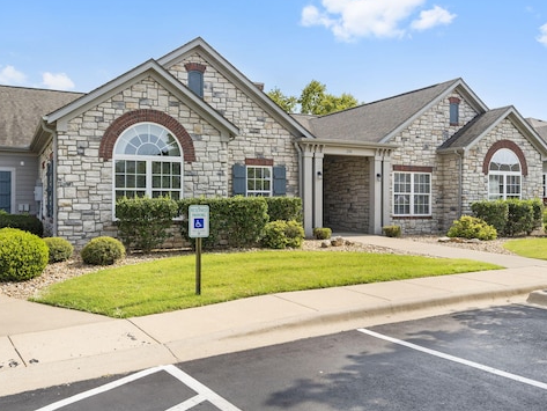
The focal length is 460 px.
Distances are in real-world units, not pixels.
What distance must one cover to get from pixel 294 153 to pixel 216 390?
14031mm

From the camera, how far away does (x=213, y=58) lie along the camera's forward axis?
660 inches

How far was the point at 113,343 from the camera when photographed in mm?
5537

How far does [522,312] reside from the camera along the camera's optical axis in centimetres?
781

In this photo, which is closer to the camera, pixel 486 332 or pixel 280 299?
pixel 486 332

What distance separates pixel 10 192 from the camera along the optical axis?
57.7 ft

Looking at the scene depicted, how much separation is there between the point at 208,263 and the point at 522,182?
1725 cm

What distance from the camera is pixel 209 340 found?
575 cm

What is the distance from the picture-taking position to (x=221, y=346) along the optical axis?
5676 millimetres

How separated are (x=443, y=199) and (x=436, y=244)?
5.06 m

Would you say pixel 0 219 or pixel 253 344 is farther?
pixel 0 219

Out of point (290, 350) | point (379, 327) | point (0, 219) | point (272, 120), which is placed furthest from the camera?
point (272, 120)

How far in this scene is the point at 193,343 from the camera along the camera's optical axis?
5.64m

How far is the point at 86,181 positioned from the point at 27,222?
3970 millimetres

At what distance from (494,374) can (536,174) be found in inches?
791

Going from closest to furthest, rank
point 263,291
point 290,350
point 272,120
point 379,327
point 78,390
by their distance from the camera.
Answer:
1. point 78,390
2. point 290,350
3. point 379,327
4. point 263,291
5. point 272,120

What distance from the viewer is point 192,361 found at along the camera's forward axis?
5.17 meters

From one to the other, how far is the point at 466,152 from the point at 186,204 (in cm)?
1289

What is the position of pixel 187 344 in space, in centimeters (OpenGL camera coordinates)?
(-105, -170, -559)

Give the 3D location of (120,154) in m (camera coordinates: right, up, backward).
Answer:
(-4.47, 1.49, -13.14)

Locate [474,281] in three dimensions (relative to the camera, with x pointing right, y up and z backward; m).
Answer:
(4.07, -1.54, -9.59)

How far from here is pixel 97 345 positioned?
5449 mm

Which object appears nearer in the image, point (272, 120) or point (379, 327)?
point (379, 327)
